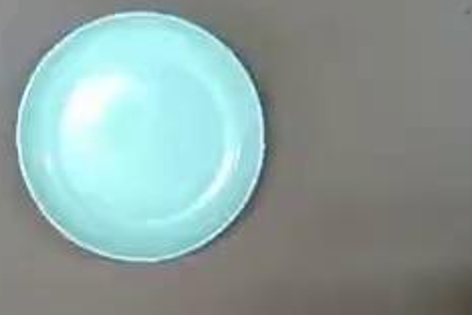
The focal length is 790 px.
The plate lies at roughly 65.0 cm from the camera.
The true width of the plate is 20.2 cm.
